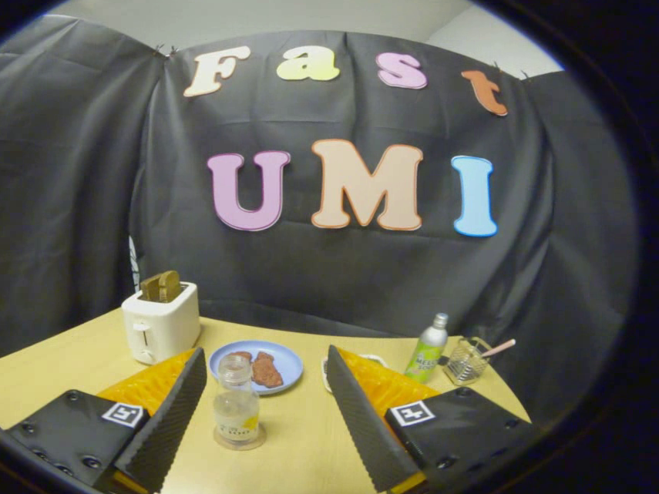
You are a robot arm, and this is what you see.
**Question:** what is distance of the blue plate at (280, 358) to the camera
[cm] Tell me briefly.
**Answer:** Roughly 51 cm from the viewpoint.

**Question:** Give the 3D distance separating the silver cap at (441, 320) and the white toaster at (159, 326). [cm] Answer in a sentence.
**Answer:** My estimate is 55 cm.

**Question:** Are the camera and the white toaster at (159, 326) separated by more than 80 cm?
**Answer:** No

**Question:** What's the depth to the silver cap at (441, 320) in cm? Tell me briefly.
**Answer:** Roughly 43 cm from the viewpoint.

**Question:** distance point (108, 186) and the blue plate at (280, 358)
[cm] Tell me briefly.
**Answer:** Best guess: 95 cm.

